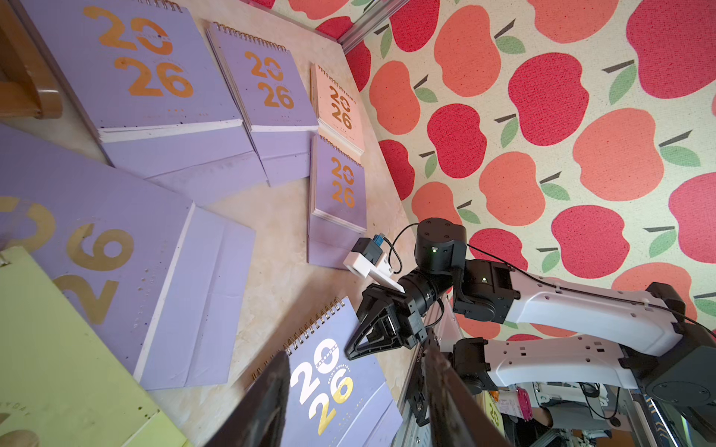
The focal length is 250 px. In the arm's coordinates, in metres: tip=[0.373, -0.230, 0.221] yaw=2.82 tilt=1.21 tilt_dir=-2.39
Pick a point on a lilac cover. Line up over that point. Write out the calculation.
Lilac cover: pixel (71, 33)
Where the gripper would land: (160, 362)
Gap right in the picture ≈ -0.142 m
Gap up in the picture ≈ 0.227 m
Picture right, in the arm's axes = (cos(yaw), sin(yaw)) = (cos(2.82), sin(2.82)) = (-0.949, 0.316)
Picture up, in the arm's axes = (-sin(yaw), cos(yaw)) = (-0.316, -0.949)
Move = gap right · picture right + gap up · picture up = -0.142 · (-0.949, 0.316) + 0.227 · (-0.316, -0.949) = (0.063, -0.260) m
Goal = tip + move = (0.373, -0.230) + (0.063, -0.260) = (0.436, -0.490) m
Length of the move = √(0.063² + (-0.260)²) = 0.268 m
Lined up already (within 0.02 m)? 0.268 ≥ 0.02, so no
